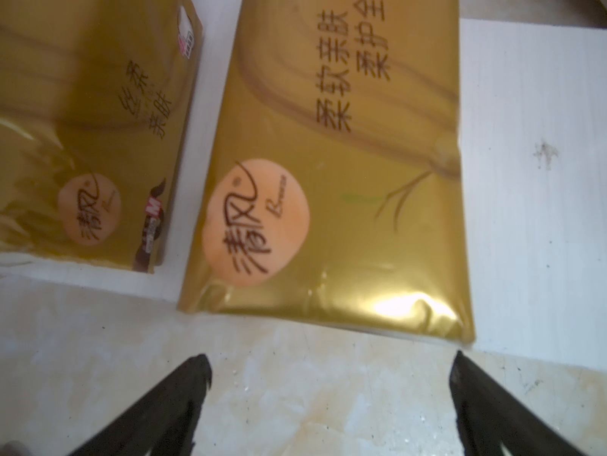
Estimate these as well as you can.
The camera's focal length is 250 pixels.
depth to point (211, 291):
2.6 inches
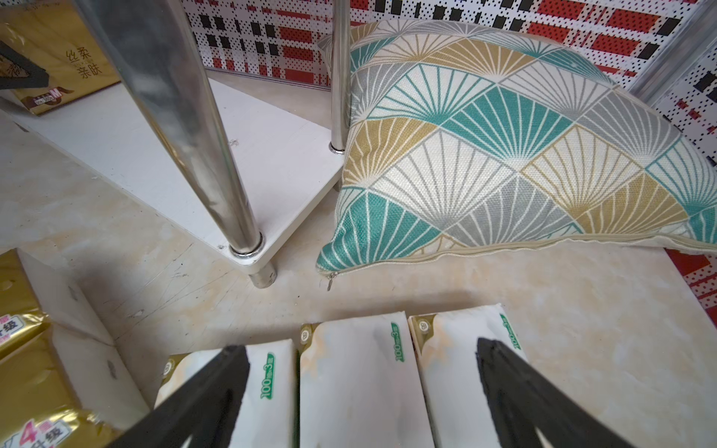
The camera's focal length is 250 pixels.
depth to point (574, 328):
10.8 inches
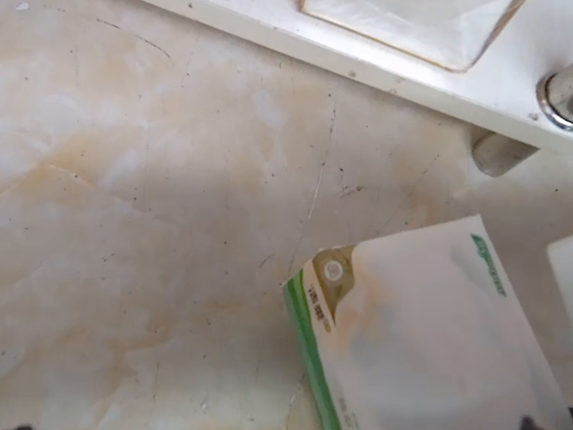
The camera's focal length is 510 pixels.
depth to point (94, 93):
10.6 inches
